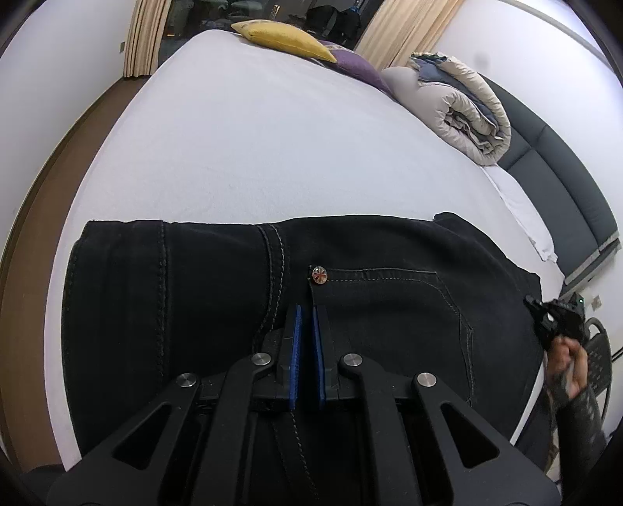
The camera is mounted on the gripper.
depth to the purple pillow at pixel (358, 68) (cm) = 83.1
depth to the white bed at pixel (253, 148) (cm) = 22.5
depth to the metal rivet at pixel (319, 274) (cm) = 14.2
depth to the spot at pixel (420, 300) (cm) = 16.1
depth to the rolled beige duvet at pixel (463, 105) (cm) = 81.1
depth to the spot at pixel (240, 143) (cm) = 22.2
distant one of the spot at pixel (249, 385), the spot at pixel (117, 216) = spot at pixel (117, 216)
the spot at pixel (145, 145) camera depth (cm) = 16.9
